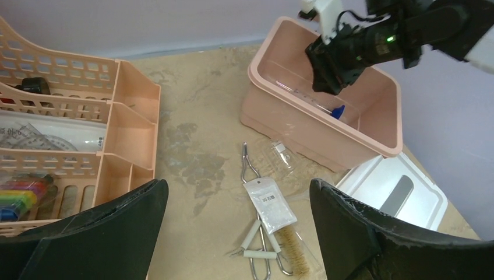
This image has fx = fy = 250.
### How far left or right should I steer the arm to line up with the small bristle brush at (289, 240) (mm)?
Right 71 mm

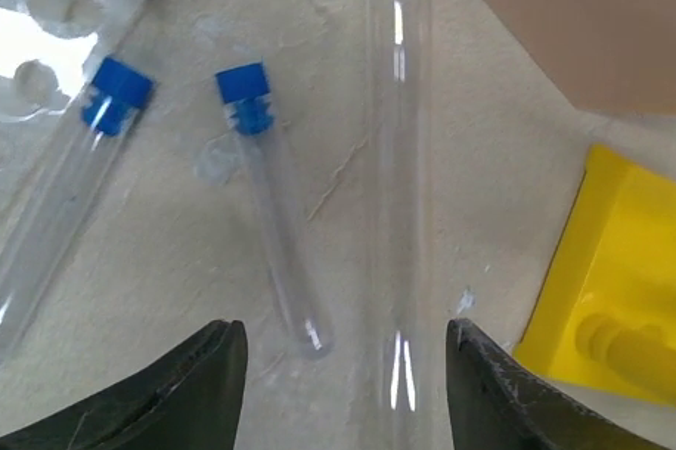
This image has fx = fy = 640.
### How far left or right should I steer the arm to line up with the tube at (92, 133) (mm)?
Left 64 mm

